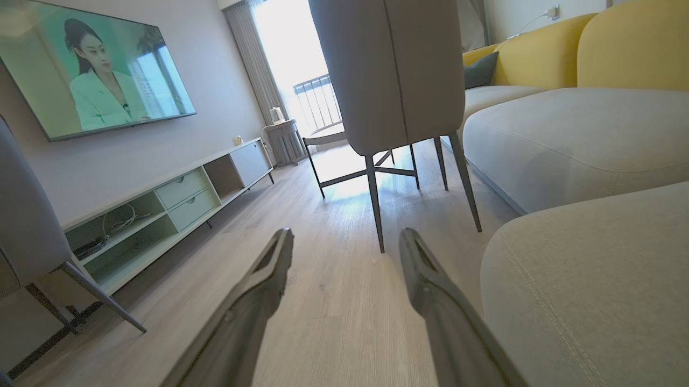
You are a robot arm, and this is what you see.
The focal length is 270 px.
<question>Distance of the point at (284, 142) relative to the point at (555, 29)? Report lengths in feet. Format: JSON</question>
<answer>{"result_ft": 10.3}</answer>
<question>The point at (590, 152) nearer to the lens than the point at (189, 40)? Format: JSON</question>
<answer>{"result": true}</answer>
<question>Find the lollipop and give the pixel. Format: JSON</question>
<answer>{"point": null}</answer>
